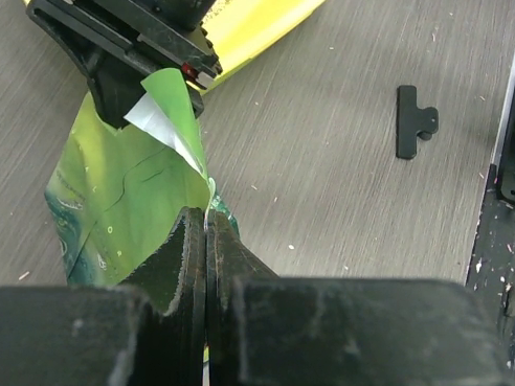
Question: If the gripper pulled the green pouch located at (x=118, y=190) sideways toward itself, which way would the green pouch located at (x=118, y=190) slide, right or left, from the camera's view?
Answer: right

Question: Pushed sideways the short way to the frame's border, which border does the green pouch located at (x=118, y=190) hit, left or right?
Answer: left

